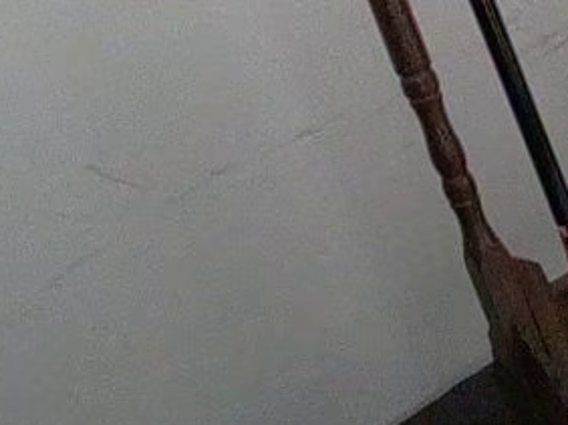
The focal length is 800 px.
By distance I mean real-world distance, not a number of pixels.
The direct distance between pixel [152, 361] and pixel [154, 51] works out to 0.156 m.
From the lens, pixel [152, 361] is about 0.422 m away.
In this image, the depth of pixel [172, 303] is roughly 0.417 m.
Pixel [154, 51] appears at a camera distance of 0.385 m.
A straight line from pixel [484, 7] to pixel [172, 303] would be 0.232 m long.
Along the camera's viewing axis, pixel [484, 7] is 0.255 m out.
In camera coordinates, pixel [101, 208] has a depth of 0.399 m.
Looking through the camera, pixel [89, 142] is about 0.390 m away.
